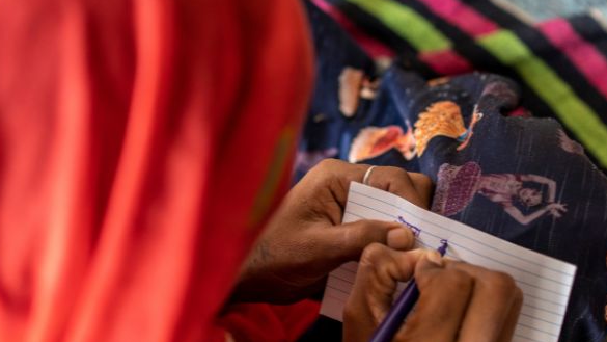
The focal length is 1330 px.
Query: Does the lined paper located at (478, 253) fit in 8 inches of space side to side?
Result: yes
